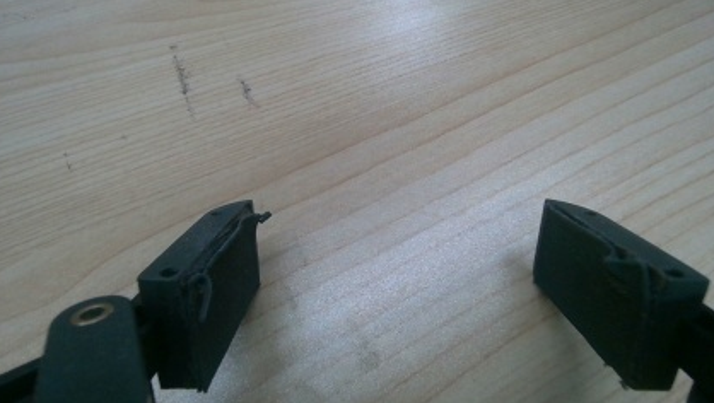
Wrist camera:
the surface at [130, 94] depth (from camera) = 13.5 cm.
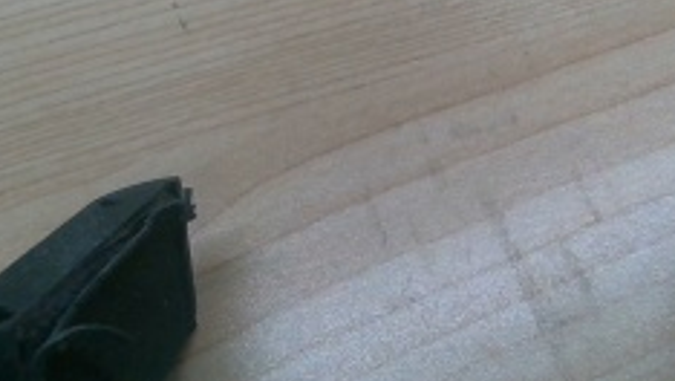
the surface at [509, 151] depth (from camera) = 10.8 cm.
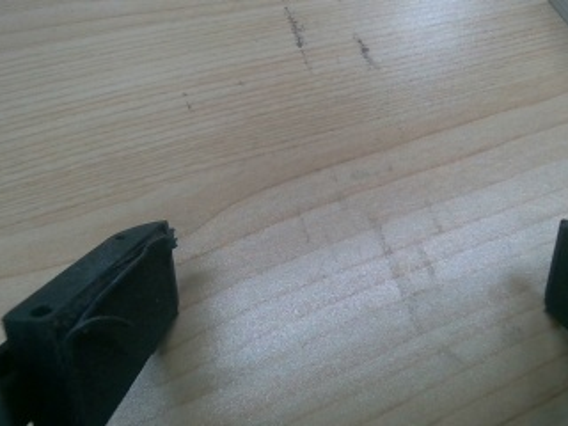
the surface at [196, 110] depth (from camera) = 12.7 cm.
